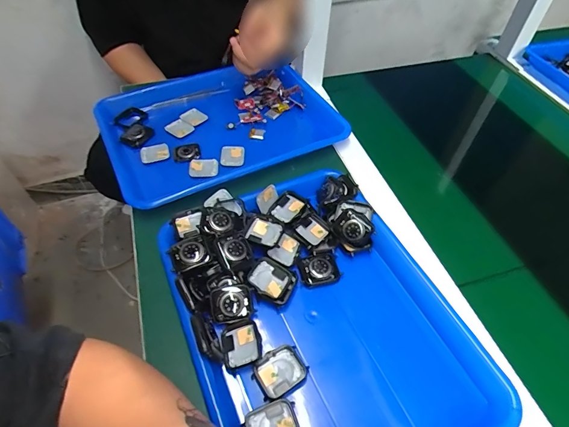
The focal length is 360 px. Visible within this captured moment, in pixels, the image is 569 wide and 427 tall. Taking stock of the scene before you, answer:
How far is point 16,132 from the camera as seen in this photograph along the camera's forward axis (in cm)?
117.2

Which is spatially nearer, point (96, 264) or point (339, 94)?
point (339, 94)

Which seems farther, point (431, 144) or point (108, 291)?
point (108, 291)

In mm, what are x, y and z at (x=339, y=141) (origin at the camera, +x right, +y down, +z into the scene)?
(80, -106, 530)

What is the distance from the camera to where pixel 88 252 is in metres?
1.232

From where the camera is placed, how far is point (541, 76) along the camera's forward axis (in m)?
0.683

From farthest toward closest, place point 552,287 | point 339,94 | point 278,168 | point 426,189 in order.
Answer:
point 552,287 > point 426,189 > point 339,94 > point 278,168

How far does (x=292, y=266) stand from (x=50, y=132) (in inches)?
45.56

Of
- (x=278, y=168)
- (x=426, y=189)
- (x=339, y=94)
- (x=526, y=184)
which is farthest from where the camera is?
(x=526, y=184)

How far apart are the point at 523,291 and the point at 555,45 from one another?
57.6 centimetres

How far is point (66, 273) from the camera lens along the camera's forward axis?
47.71 inches

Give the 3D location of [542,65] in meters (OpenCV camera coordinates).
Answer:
(0.491, -0.281, 0.685)

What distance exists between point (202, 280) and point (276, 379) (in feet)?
0.409

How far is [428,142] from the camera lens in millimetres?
856

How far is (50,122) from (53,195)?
0.984 feet

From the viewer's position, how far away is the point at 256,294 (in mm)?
376

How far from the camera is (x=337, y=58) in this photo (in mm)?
1352

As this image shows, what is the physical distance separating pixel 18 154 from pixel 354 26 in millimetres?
1214

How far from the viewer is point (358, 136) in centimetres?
72.0

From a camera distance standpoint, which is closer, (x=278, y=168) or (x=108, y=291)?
(x=278, y=168)

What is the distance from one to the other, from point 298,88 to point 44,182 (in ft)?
3.741

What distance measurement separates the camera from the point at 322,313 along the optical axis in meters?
0.386

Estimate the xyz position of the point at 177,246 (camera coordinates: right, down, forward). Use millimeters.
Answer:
(-114, 35, 384)
